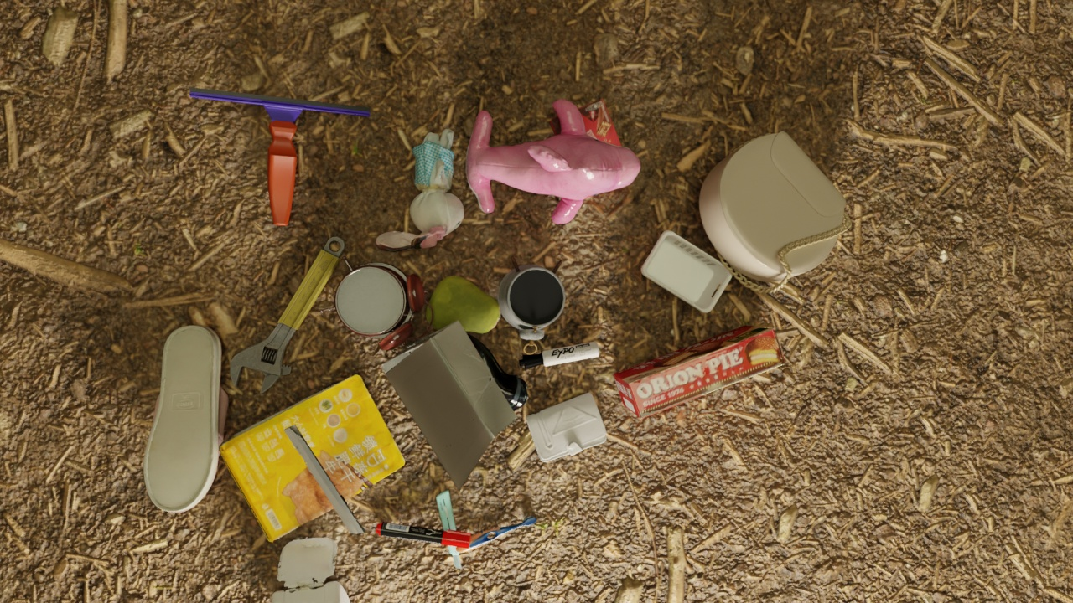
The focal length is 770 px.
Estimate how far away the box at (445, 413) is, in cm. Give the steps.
Opposite edges: (388, 359), (466, 482)
Real size parallel to the image plane ~ 19.3 cm
Apparent size = sqrt((466 - 388)**2 + (482 - 359)**2) = 146 px
Depth = focal length * real size / apparent size = 770 * 19.3 / 146 = 101.8 cm
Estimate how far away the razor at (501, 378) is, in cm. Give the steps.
Opposite edges: (472, 335), (518, 410)
Real size parallel to the image plane ~ 13.6 cm
Apparent size = sqrt((518 - 472)**2 + (410 - 335)**2) = 88 px
Depth = focal length * real size / apparent size = 770 * 13.6 / 88 = 119.0 cm
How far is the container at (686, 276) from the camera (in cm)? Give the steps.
Opposite edges: (651, 249), (722, 293)
Real size parallel to the image plane ~ 13.1 cm
Apparent size = sqrt((722 - 651)**2 + (293 - 249)**2) = 84 px
Depth = focal length * real size / apparent size = 770 * 13.1 / 84 = 120.1 cm
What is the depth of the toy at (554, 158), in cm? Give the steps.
Opposite edges: (466, 162), (640, 162)
Real size parallel to the image plane ~ 25.5 cm
Apparent size = 640 - 466 = 174 px
Depth = focal length * real size / apparent size = 770 * 25.5 / 174 = 112.8 cm
